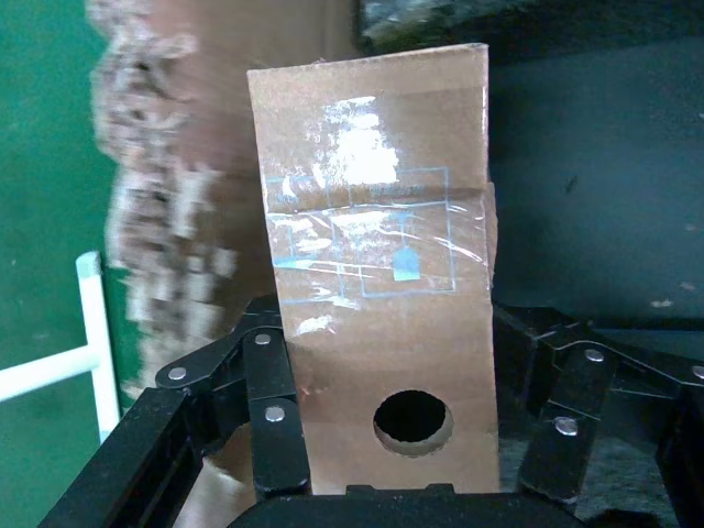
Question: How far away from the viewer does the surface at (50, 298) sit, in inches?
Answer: 26.5

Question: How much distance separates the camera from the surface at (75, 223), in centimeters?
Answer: 63.5

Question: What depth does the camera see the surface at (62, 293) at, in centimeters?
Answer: 66.3

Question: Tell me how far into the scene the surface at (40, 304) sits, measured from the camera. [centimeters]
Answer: 68.0

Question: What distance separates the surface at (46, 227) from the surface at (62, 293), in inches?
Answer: 3.7

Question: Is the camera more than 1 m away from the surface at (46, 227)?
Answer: no

